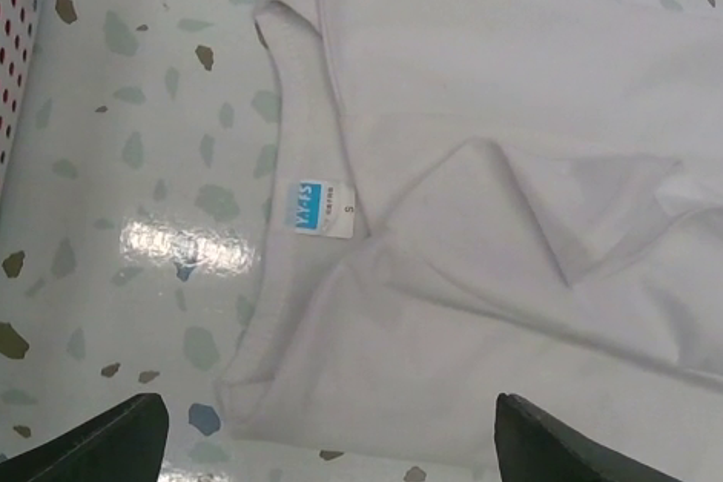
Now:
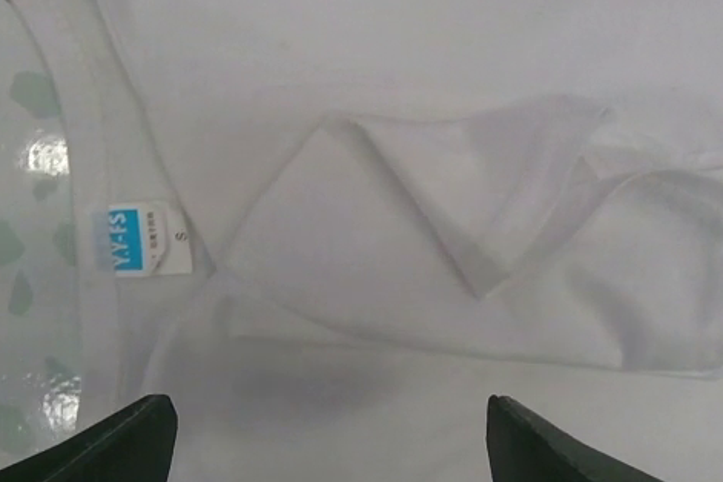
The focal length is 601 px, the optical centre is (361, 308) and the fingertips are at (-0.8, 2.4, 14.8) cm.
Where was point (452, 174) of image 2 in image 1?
[561, 191]
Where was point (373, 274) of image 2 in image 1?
[492, 254]
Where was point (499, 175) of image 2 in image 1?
[594, 198]
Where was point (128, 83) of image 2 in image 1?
[331, 100]
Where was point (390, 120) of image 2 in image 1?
[518, 148]
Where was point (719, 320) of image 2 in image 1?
out of view
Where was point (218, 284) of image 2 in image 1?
[371, 247]
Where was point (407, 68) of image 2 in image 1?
[533, 114]
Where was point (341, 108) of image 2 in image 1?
[481, 135]
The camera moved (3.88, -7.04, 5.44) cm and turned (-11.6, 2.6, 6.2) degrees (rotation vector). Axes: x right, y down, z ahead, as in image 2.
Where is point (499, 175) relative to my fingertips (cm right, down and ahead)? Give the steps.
Match in image 1: (594, 198)
Lens distortion: small
With the camera's turn undone = (594, 198) rotated by (11.6, -2.6, -6.2) degrees = (556, 44)
Parallax in y = 44 - 175 = -131 px
Pixels from centre = 44 - 308 = -264 px
Depth = (focal length * move down - pixels from centre * move ahead) / parallax = (601 * (-7.04) - (-264) * 5.44) / (-131) = (-4231.04 - (-1436.16)) / (-131) = -2794.88 / (-131) = 21.3 cm
Right of the camera = (x - centre x) * depth / focal length = (499 - 361) * 21.3 / 601 = 4.9 cm
Down from the camera = (y - centre y) * depth / focal length = (175 - 308) * 21.3 / 601 = -4.7 cm
From the fingertips = (right, down, depth) - fingertips = (4.9, -4.7, 21.3) - (-0.8, 2.4, 14.8) = (5.7, -7.1, 6.5) cm
Between the fingers? no
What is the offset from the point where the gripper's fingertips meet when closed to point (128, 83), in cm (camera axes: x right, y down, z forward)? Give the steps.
Match in image 1: (331, 100)
Lens distortion: small
With the camera's turn undone = (331, 100) rotated by (11.6, -2.6, -6.2) degrees = (268, -43)
Parallax in x = 268 - 128 = 140 px
Pixels from centre = 268 - 361 = -93 px
Depth = (focal length * move right - pixels from centre * move ahead) / parallax = (601 * 3.88 - (-93) * 5.44) / 140 = (2331.88 - (-505.92)) / 140 = 2837.8 / 140 = 20.3 cm
Right of the camera: about -8.0 cm
Down from the camera: about -7.7 cm
From the fingertips = (right, down, depth) - fingertips = (-8.0, -7.7, 20.3) - (-0.8, 2.4, 14.8) = (-7.2, -10.1, 5.5) cm
Between the fingers? no
